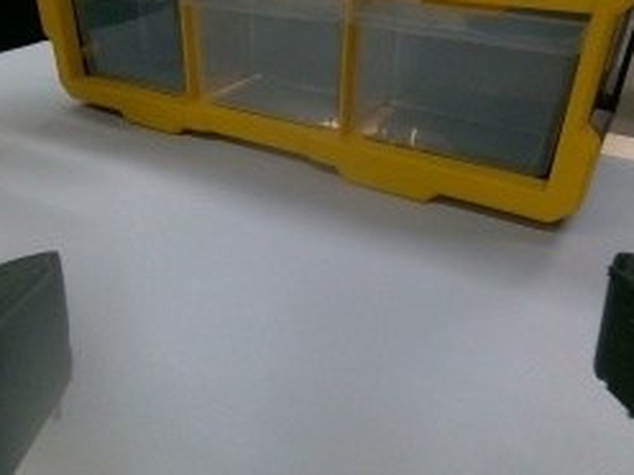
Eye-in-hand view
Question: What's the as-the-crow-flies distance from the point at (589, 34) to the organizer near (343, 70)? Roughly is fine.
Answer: Close to 12 cm.

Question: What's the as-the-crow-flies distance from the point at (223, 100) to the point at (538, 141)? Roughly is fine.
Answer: Close to 20 cm.

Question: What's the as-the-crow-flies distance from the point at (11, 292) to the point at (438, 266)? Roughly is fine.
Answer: Close to 22 cm.

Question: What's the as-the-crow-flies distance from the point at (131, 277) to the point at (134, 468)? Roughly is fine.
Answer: Close to 10 cm.

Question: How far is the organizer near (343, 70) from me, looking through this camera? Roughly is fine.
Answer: Around 32 cm.

